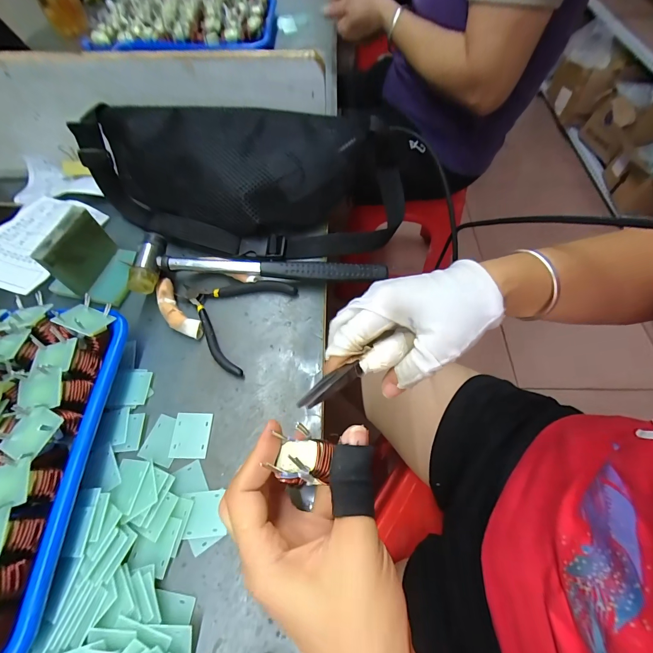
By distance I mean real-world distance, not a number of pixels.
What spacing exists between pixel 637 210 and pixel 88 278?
66.29 inches

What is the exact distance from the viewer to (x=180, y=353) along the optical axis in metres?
0.30

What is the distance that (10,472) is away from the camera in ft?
0.70

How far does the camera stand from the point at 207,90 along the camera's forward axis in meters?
0.35

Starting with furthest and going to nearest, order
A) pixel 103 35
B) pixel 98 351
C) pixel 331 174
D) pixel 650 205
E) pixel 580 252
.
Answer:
pixel 650 205 → pixel 103 35 → pixel 331 174 → pixel 98 351 → pixel 580 252

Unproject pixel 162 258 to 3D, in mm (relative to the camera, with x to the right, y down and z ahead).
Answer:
(-159, -66, 313)

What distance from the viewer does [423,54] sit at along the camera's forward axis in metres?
0.70

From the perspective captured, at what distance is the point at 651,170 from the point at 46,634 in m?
1.87

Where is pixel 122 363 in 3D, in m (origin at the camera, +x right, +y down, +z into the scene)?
(-0.186, 0.034, 0.294)

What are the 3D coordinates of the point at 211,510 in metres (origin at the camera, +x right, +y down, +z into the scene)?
(-0.083, 0.133, 0.234)

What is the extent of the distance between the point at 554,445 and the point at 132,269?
0.43 m

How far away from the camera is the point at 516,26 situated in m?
0.45

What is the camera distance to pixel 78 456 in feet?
0.76

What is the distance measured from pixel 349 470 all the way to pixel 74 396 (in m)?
0.22

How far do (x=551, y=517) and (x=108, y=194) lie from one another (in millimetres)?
557

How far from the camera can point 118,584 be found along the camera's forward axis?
205 mm

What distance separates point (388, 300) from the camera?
0.733 feet

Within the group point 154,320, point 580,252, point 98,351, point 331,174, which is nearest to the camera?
point 580,252

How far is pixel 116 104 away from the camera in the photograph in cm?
37.0

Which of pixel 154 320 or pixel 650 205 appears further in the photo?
pixel 650 205

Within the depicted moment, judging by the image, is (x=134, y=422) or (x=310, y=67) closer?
(x=134, y=422)

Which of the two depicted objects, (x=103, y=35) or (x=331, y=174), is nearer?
(x=331, y=174)

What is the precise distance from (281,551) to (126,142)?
0.43m
